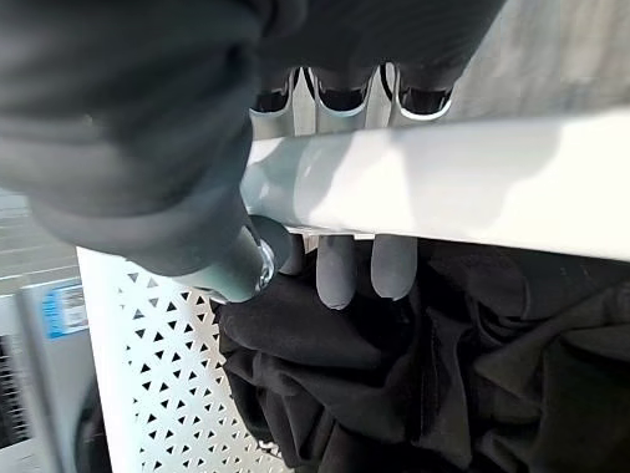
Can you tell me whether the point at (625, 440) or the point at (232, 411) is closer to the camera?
It looks like the point at (625, 440) is nearer.
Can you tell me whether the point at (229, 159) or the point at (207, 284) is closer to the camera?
It looks like the point at (229, 159) is nearer.
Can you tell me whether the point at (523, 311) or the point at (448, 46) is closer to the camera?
It looks like the point at (448, 46) is nearer.
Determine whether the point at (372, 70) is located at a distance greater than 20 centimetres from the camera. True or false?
false
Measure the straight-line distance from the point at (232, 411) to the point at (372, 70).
Straight line: 20.4 centimetres.
